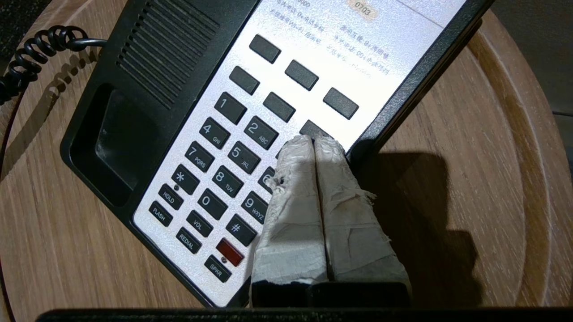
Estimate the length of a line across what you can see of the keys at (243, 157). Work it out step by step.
Physical size ≈ 1.5 cm
Edges: (232, 148), (255, 167)
Size in pixels = √((255 − 232)² + (167 − 148)²) = 30 px
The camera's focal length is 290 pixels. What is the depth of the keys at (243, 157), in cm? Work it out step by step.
Depth = focal length × physical size ÷ size in pixels = 290 × 1.5 ÷ 30 = 14.5 cm
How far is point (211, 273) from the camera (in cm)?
15.5
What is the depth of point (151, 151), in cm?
16.5
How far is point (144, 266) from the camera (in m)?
0.199
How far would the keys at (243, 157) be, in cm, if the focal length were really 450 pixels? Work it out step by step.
Depth = focal length × physical size ÷ size in pixels = 450 × 1.5 ÷ 30 = 22.5 cm
